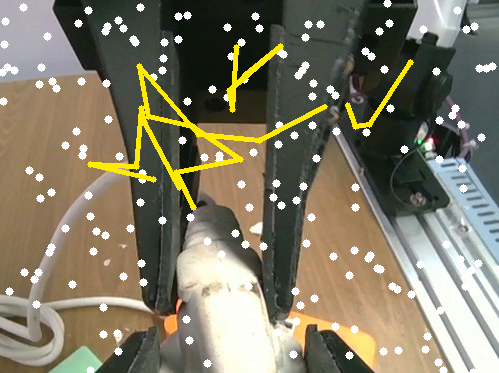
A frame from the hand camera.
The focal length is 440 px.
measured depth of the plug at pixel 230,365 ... 81 millimetres
